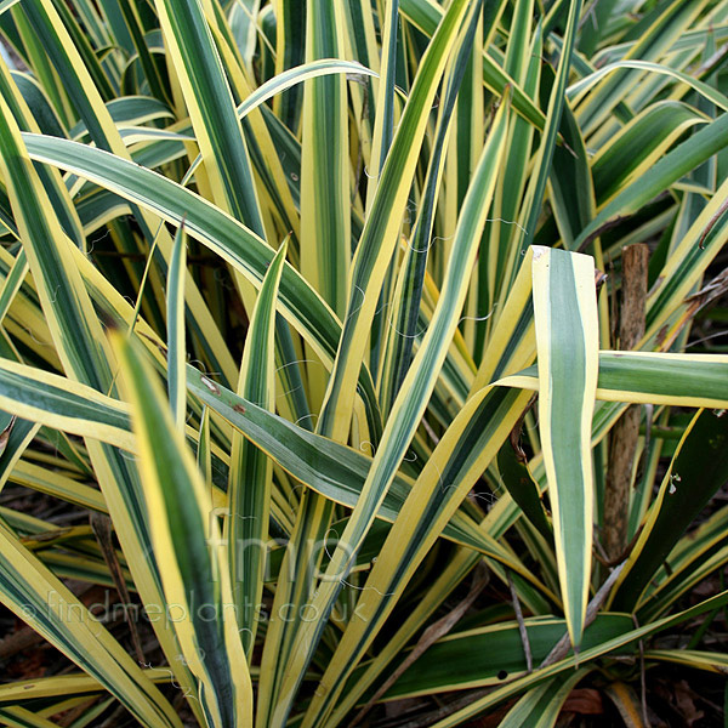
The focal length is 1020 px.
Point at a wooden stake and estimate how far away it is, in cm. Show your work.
Location: (632, 415)
Edges: (613, 558), (640, 243)
Size in the image = √((640 − 613)² + (558 − 243)²) = 316 px
Physical size ≈ 29.0 cm
Depth = focal length × physical size ÷ size in the image = 1020 × 29.0 ÷ 316 = 93.6 cm
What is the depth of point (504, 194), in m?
1.07
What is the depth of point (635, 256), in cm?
91.2
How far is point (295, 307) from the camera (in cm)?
81.1
